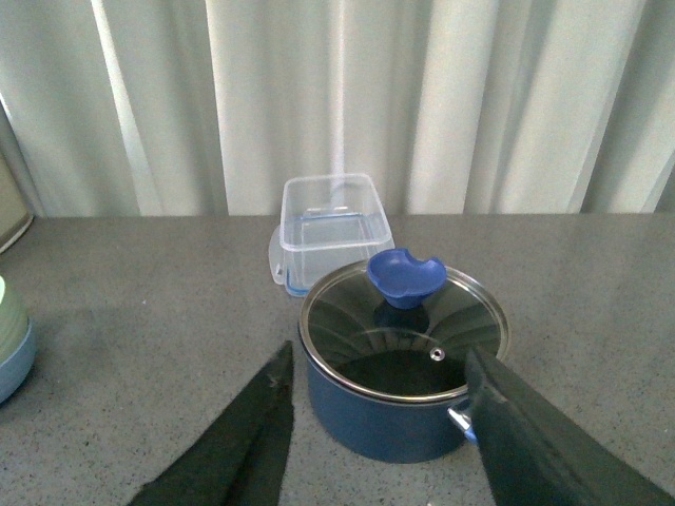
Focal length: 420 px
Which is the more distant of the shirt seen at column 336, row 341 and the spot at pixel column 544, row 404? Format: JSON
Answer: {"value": null}
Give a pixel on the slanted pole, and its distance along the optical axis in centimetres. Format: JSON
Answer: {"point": null, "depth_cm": null}
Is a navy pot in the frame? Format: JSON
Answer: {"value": true}
